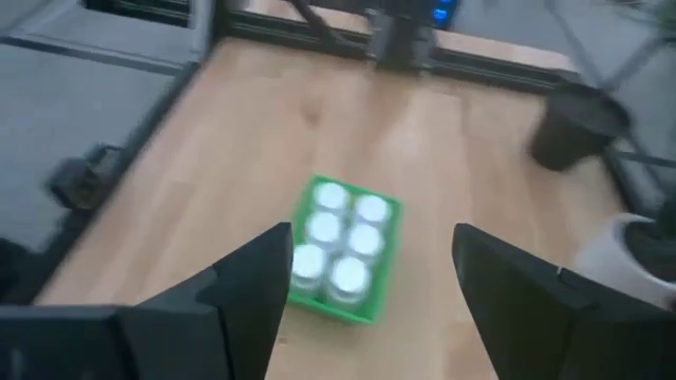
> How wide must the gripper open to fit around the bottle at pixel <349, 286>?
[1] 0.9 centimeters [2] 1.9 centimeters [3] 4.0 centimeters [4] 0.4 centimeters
[3]
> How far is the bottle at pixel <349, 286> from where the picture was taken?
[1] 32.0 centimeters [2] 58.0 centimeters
[1]
